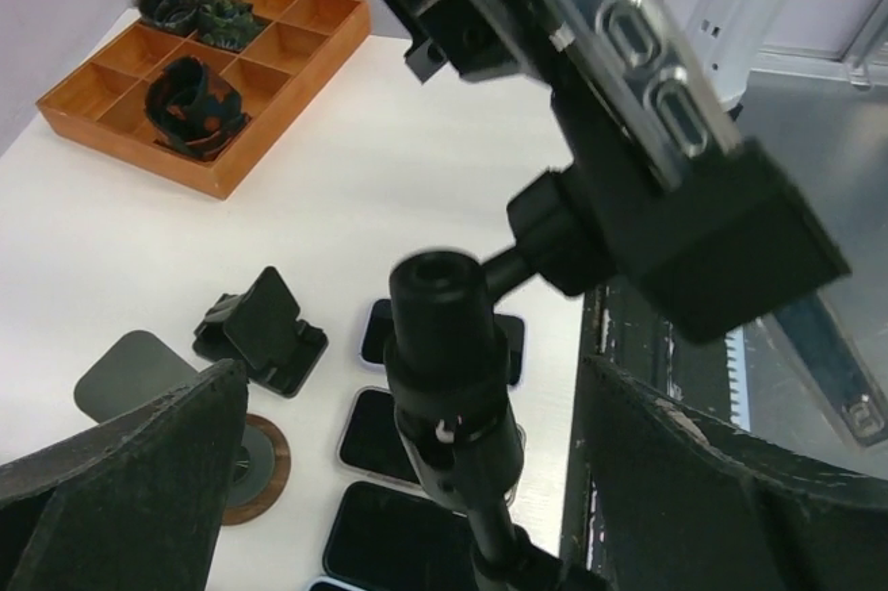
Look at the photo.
Q1. find the forward offset of the phone @ x=398, y=548 from the fingertips along the approach axis
(A) 3.6 centimetres
(B) 5.4 centimetres
A1. (B)

Q2. Looking at the image, is the phone @ x=398, y=548 situated on the gripper's left or right?
(A) left
(B) right
A2. (A)

